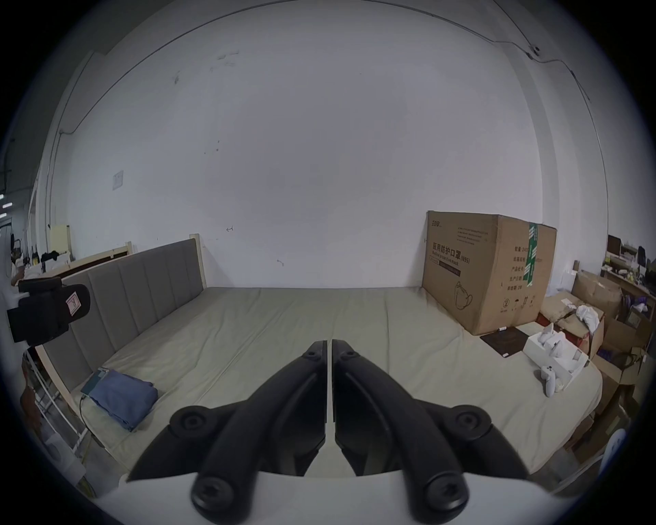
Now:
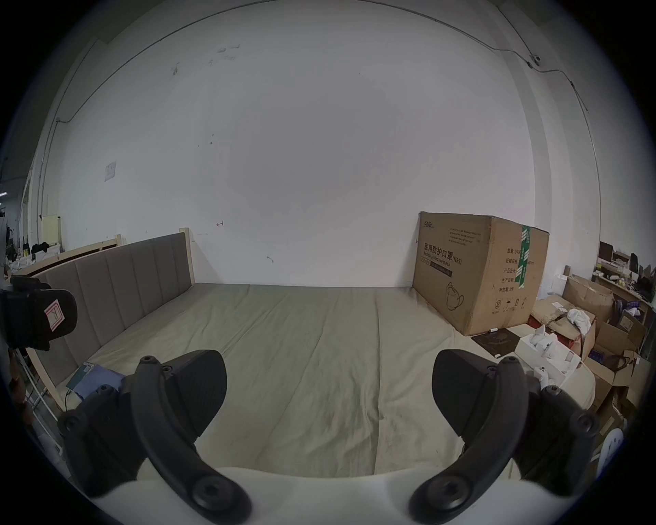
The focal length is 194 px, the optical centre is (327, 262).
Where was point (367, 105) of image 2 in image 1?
[370, 105]
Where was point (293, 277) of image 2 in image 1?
[303, 279]
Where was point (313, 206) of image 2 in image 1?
[321, 209]
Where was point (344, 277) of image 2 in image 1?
[354, 278]
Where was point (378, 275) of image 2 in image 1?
[388, 275]
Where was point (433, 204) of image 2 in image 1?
[439, 203]
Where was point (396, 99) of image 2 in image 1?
[399, 99]
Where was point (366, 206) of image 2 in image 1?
[373, 208]
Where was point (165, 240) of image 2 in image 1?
[176, 247]
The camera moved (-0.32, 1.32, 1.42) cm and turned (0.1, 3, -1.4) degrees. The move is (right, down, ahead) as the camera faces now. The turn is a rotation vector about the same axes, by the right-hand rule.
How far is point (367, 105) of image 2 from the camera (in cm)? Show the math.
Same point in image 1: (370, 105)
Lens distortion: too large to triangulate
Estimated depth: about 92.3 cm
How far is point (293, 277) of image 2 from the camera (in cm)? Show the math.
Same point in image 1: (303, 279)
Lens distortion: small
Corrected for the turn = (303, 279) rotated by (-0.1, -3, 1.4) degrees = (292, 279)
Shift in y = 279 - 277 = 2 px, too small to triangulate
Estimated depth: about 118.2 cm
